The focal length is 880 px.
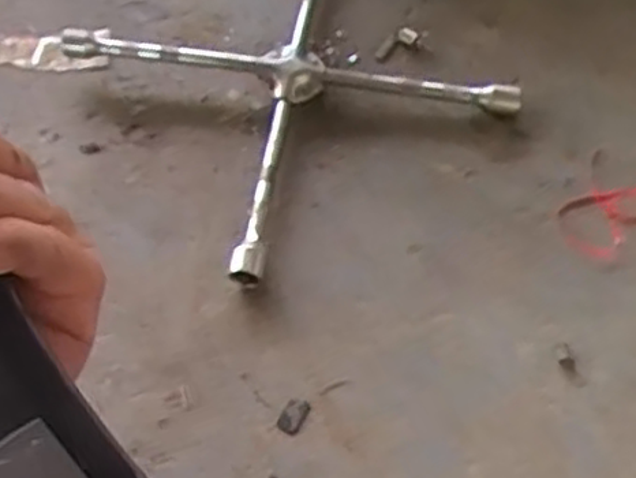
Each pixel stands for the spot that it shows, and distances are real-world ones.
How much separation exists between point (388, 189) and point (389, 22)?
216mm

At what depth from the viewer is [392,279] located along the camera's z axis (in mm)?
766

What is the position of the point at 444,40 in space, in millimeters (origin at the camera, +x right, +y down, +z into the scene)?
(131, -206, 901)

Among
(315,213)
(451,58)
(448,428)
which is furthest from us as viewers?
(451,58)

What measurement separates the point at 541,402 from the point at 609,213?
0.195 metres

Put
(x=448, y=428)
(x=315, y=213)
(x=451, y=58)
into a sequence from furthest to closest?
1. (x=451, y=58)
2. (x=315, y=213)
3. (x=448, y=428)

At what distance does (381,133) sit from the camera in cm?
83.2

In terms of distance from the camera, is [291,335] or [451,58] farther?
[451,58]

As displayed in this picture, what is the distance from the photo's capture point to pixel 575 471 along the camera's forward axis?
68.9 centimetres

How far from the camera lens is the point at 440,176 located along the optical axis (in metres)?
0.811

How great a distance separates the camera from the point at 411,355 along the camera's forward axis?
0.738 metres

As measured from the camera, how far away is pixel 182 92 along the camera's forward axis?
0.875 metres

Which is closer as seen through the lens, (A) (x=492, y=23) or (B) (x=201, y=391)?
(B) (x=201, y=391)

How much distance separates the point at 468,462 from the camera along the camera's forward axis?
69.1cm

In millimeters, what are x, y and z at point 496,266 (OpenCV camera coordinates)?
(156, 24, 769)

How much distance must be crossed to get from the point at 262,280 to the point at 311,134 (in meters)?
0.156

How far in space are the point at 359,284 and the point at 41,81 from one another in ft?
1.288

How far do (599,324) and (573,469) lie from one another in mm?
126

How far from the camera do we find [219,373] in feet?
2.391

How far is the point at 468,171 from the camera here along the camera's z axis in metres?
0.821

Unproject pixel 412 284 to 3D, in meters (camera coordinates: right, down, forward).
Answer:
(0.083, 0.040, 0.766)

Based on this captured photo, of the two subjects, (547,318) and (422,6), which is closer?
(547,318)

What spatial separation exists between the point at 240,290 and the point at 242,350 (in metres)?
0.053
